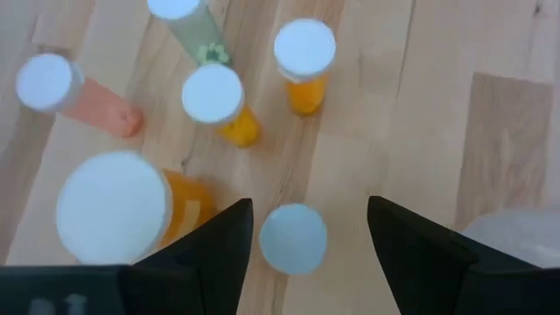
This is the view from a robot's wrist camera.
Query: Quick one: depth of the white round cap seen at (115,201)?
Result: roughly 110 millimetres
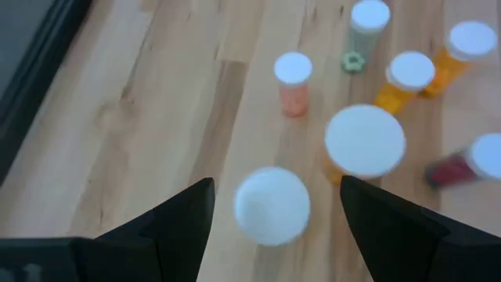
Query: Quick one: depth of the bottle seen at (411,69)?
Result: roughly 164 millimetres
